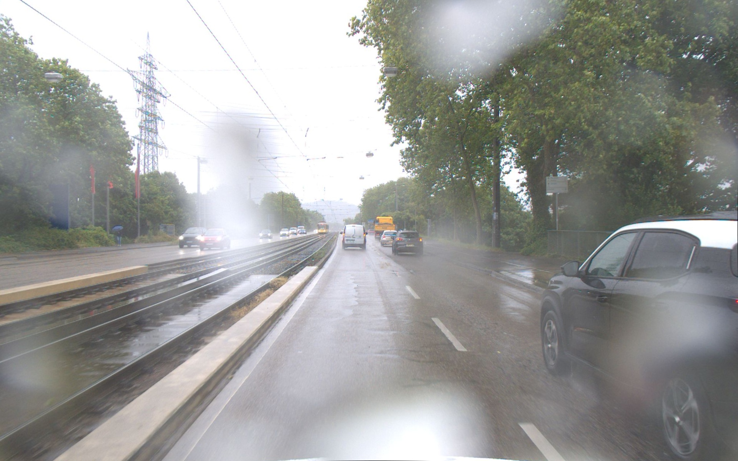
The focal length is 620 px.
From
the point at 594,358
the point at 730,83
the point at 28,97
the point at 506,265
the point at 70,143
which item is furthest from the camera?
the point at 28,97

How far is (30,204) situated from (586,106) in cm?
3695

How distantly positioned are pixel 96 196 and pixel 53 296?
171 ft

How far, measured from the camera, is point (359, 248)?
146ft

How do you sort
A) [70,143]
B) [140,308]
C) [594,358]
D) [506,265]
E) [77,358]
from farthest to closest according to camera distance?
[70,143], [506,265], [140,308], [77,358], [594,358]

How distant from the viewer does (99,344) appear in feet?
29.8

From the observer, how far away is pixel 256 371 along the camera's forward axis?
264 inches

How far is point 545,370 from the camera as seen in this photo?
22.6ft

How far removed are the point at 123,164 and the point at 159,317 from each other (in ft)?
122

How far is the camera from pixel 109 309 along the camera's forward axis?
12.0m

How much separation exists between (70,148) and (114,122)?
15.5 feet

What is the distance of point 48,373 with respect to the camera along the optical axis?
7550 mm

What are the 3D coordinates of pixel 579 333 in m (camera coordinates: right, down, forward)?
(2.07, 1.03, 6.28)

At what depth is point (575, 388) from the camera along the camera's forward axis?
607 centimetres

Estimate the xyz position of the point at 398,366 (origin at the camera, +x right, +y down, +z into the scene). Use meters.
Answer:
(0.26, 1.51, 7.03)

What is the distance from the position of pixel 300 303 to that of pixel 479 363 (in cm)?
628

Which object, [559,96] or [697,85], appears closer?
[559,96]

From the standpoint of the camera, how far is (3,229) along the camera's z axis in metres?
42.0

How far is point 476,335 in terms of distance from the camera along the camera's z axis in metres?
9.21

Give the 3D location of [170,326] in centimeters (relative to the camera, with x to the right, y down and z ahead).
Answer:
(-362, 168, 1095)

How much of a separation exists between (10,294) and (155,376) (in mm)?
9038

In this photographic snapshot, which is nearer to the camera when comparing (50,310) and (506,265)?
(50,310)

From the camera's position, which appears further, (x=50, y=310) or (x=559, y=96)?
(x=559, y=96)
